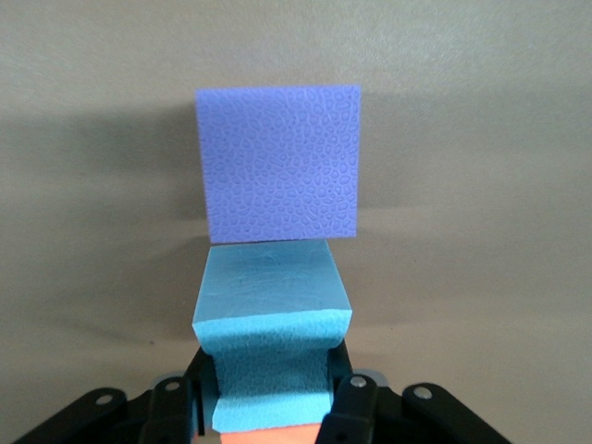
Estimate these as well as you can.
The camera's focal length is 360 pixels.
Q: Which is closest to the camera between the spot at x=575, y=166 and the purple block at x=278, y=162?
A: purple block at x=278, y=162
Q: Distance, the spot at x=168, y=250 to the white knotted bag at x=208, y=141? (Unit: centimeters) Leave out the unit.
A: Not in the image
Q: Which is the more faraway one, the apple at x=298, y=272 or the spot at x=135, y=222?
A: Not visible
